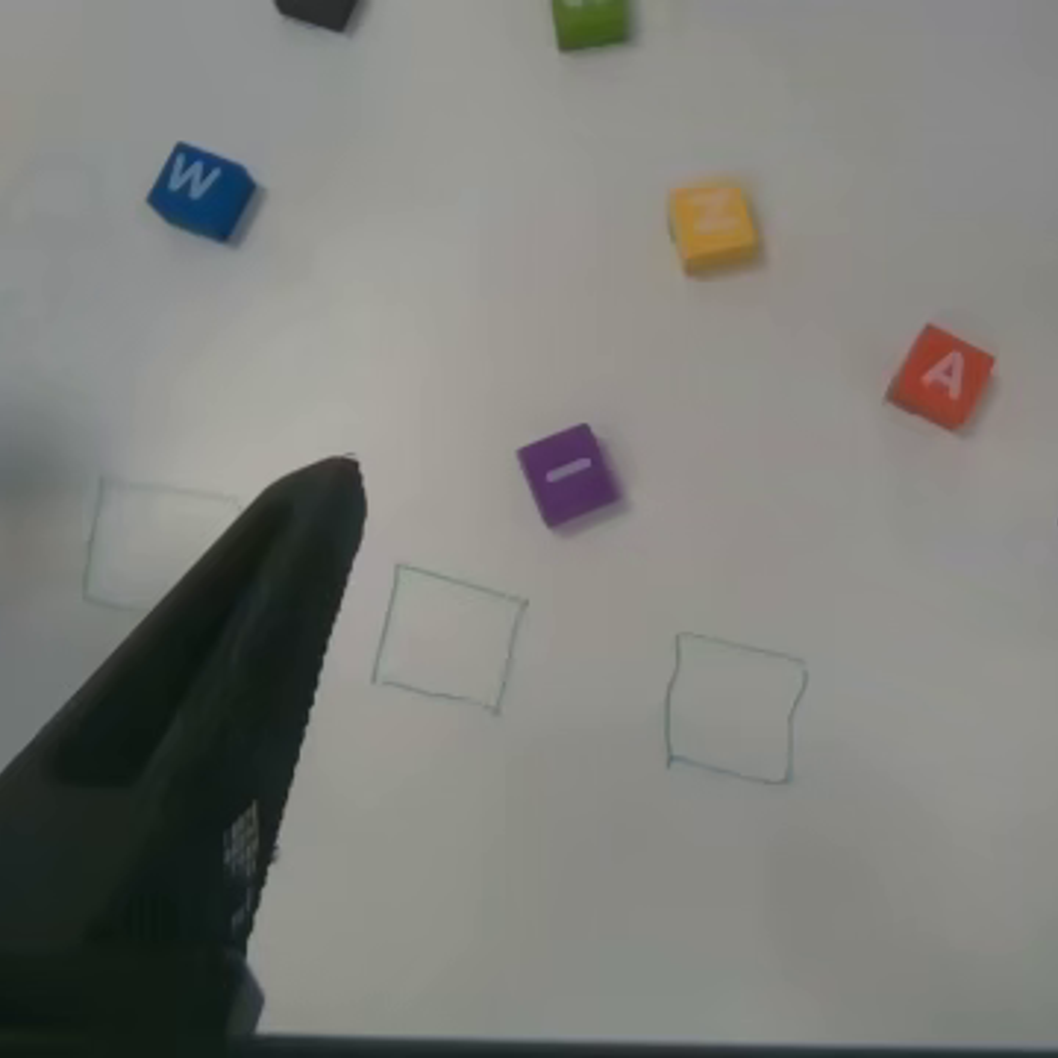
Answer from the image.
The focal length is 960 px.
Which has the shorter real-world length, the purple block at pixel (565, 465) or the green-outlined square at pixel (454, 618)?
purple block
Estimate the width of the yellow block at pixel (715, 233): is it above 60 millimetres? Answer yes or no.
No.
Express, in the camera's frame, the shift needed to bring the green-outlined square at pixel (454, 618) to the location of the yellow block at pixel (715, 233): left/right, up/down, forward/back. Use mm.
right 101 / up 150 / forward 9
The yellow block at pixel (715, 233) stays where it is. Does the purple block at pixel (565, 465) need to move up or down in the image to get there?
up
